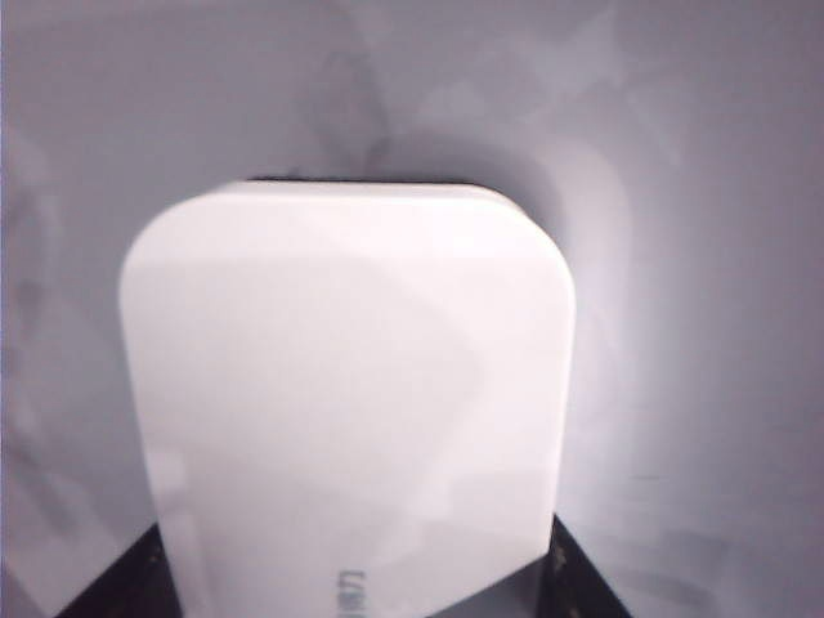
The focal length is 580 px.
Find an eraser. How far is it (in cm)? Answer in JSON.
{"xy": [349, 386], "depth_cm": 8.3}
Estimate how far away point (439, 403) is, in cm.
8.4
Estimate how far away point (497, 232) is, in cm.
7.4
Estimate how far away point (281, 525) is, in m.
0.092
